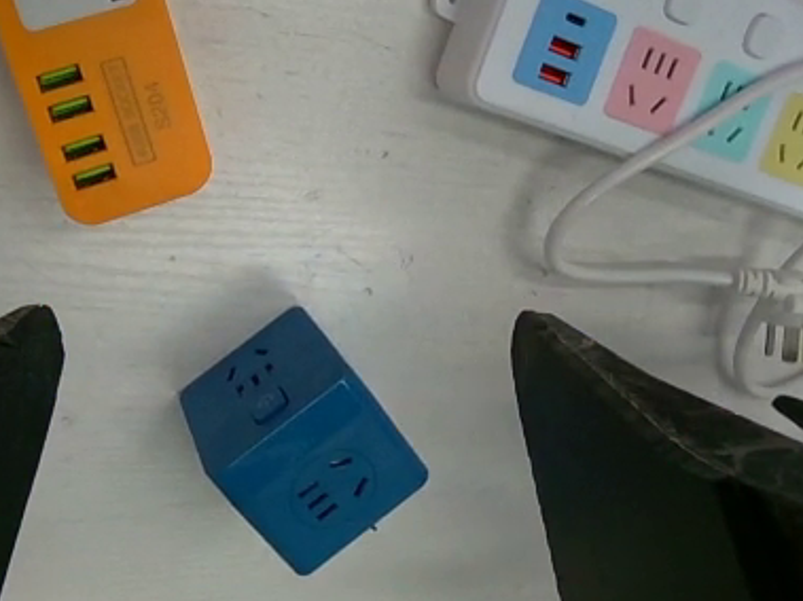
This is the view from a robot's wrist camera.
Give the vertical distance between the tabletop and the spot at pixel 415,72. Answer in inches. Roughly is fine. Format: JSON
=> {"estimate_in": 0}
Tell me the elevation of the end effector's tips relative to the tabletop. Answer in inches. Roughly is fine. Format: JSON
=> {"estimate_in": 6}
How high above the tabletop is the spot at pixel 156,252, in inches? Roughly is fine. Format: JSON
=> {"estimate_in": 0}
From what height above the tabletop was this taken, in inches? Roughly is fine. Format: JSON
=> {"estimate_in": 11}
